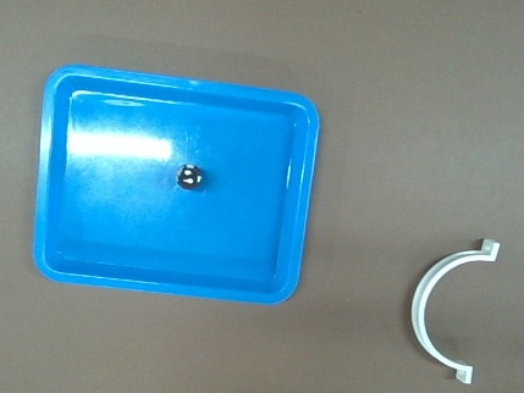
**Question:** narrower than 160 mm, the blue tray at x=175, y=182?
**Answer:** No.

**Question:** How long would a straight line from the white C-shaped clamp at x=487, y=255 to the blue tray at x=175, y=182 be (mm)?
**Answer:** 420 mm.

